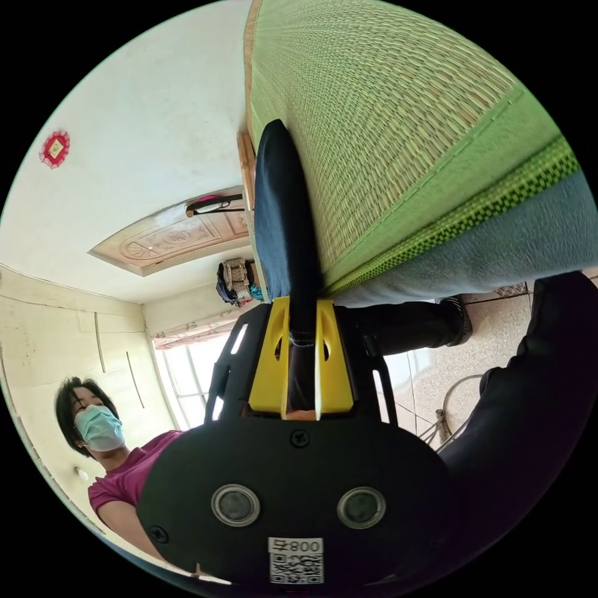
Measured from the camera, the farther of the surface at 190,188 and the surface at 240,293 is the surface at 240,293.
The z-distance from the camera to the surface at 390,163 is 6.4 cm.
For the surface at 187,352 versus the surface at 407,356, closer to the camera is the surface at 407,356.
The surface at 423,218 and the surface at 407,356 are 118.5 cm apart.
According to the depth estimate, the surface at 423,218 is 6.0 cm from the camera.
